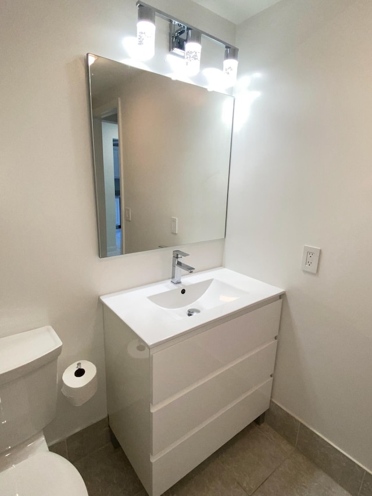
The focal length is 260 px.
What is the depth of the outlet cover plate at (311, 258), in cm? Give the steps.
Edges: (312, 246), (308, 273)
Physical span ≈ 13.3 cm
Span in the image = sqrt((312 - 308)^2 + (273 - 246)^2) = 27 px
Depth = focal length * physical span / span in the image = 260 * 13.3 / 27 = 128.1 cm
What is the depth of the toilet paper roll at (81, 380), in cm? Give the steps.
Edges: (79, 360), (79, 406)
Physical span ≈ 19.4 cm
Span in the image = 406 - 360 = 46 px
Depth = focal length * physical span / span in the image = 260 * 19.4 / 46 = 109.7 cm
